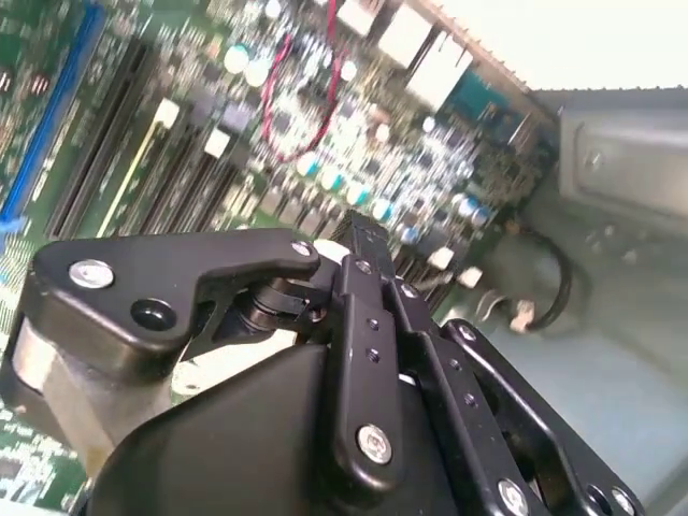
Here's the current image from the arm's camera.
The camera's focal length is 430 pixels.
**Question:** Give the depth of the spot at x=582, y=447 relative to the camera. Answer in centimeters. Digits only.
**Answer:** 9.4

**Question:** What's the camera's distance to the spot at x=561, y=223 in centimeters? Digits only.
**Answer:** 19.8

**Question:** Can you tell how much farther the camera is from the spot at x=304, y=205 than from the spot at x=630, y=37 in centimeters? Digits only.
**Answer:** 9.4

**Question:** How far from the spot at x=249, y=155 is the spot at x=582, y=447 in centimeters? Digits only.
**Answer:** 14.3

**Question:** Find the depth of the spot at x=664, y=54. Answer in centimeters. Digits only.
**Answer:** 10.2

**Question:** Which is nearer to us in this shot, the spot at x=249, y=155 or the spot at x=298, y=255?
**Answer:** spot at x=298, y=255

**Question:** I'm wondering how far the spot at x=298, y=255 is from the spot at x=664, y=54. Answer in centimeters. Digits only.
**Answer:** 10.1

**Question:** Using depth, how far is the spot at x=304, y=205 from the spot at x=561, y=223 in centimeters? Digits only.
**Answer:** 12.0

